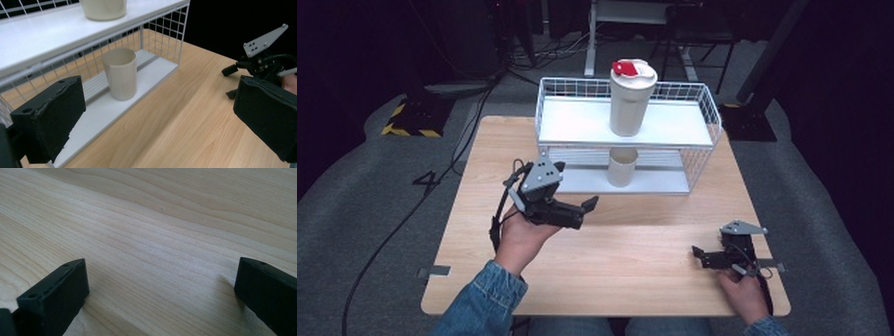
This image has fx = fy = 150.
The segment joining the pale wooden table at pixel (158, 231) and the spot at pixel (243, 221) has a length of 6.9 cm.
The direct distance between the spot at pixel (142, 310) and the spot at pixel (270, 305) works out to 6.3 cm.
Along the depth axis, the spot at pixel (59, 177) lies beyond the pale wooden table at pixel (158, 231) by 2.8 cm.
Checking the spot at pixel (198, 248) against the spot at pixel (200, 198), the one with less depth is the spot at pixel (198, 248).
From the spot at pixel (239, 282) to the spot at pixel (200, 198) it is 8.0 cm.
